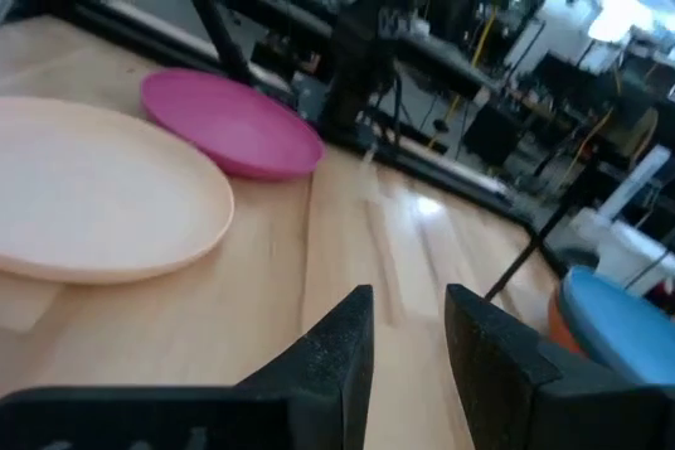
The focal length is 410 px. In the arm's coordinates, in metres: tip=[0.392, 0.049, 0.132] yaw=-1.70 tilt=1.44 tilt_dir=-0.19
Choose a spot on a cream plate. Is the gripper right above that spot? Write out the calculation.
Cream plate: pixel (90, 189)
Spot straight below the gripper: below the image
Gap right in the image ≈ -0.165 m
Gap up in the image ≈ 0.169 m
Image right, in the arm's axes = (cos(yaw), sin(yaw)) = (cos(-1.70), sin(-1.70)) = (-0.129, -0.992)
Image up, in the arm's axes = (-sin(yaw), cos(yaw)) = (0.992, -0.129)
Move = gap right × image right + gap up × image up = -0.165 × (-0.129, -0.992) + 0.169 × (0.992, -0.129) = (0.189, 0.142) m
Goal = tip + move = (0.392, 0.049) + (0.189, 0.142) = (0.581, 0.191) m
Length of the move = √(0.189² + 0.142²) = 0.236 m
Lined up (within 0.02 m)? 0.236 ≥ 0.02, so no
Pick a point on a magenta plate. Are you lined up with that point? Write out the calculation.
Magenta plate: pixel (233, 120)
Spot straight below the gripper: below the image
Gap right in the image ≈ -0.135 m
Gap up in the image ≈ 0.386 m
Image right, in the arm's axes = (cos(yaw), sin(yaw)) = (cos(-1.70), sin(-1.70)) = (-0.129, -0.992)
Image up, in the arm's axes = (-sin(yaw), cos(yaw)) = (0.992, -0.129)
Move = gap right × image right + gap up × image up = -0.135 × (-0.129, -0.992) + 0.386 × (0.992, -0.129) = (0.400, 0.084) m
Goal = tip + move = (0.392, 0.049) + (0.400, 0.084) = (0.792, 0.133) m
Length of the move = √(0.400² + 0.084²) = 0.409 m
Lined up (within 0.02 m)? 0.409 ≥ 0.02, so no
